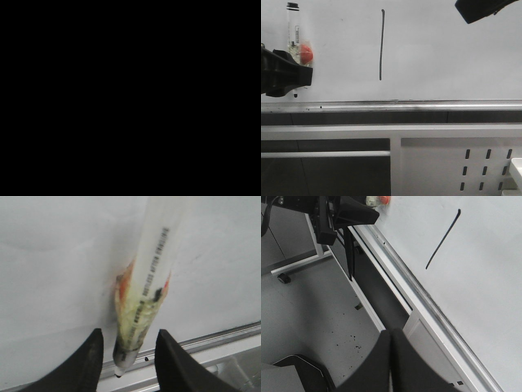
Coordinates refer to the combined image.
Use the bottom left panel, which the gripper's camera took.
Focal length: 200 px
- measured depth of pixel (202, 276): 4.6in.
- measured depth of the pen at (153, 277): 3.0in.
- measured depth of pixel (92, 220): 3.0in.
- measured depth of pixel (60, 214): 2.9in.
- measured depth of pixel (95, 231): 3.2in.
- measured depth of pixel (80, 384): 2.5in.
